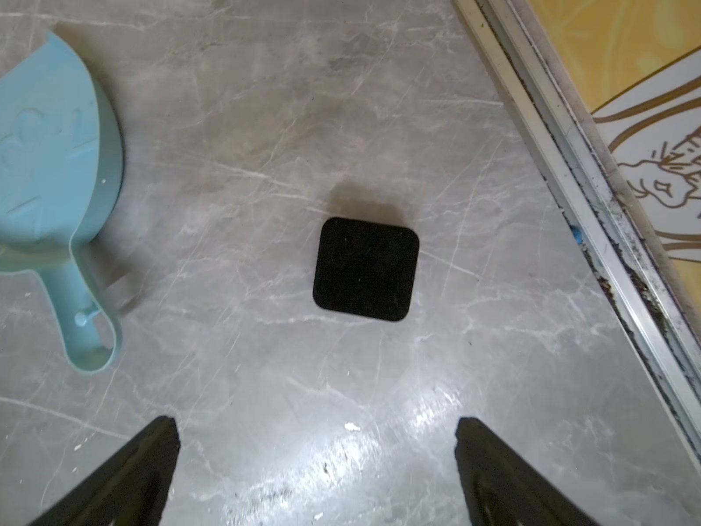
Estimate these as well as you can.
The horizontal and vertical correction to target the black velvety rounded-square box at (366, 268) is 3.2 centimeters right and 0.8 centimeters up.
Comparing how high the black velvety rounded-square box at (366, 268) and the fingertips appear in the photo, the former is higher.
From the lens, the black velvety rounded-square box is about 17.4 centimeters away.
